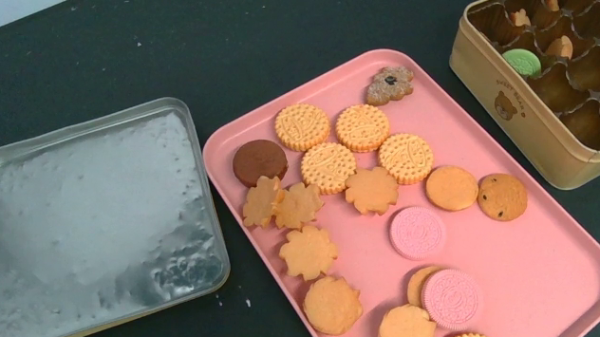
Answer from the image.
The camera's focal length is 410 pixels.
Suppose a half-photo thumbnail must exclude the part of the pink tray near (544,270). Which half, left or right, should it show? left
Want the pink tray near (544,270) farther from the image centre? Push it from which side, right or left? left
